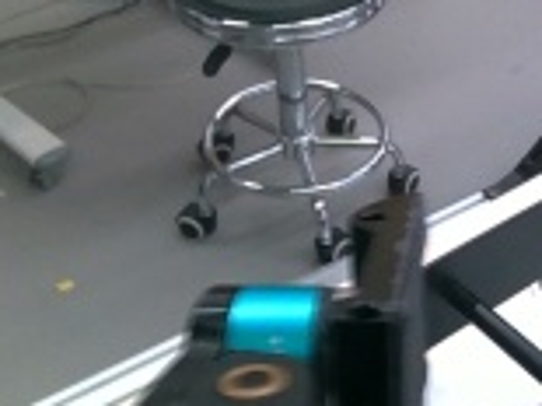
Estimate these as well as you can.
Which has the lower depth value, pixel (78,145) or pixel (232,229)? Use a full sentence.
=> Comparing pixel (78,145) with pixel (232,229), the nearer to the camera is pixel (232,229).
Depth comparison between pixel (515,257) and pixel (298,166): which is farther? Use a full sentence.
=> Given pixel (515,257) and pixel (298,166), the farther one from the lens is pixel (298,166).
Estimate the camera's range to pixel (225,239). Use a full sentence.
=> From the viewpoint of this photo, pixel (225,239) is 1.35 m away.
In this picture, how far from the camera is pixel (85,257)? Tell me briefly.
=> The picture puts pixel (85,257) at a depth of 1.35 m.
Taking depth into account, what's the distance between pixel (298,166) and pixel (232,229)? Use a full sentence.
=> Measured point to point, pixel (298,166) and pixel (232,229) are 0.16 m apart.
